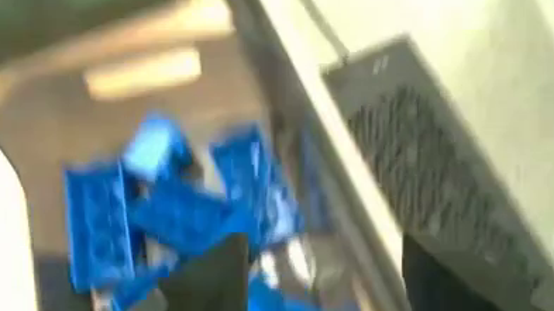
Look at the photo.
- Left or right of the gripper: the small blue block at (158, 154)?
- left
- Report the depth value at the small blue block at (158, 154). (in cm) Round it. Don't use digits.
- twenty-four centimetres
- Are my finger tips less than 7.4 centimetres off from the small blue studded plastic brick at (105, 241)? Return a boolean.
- false
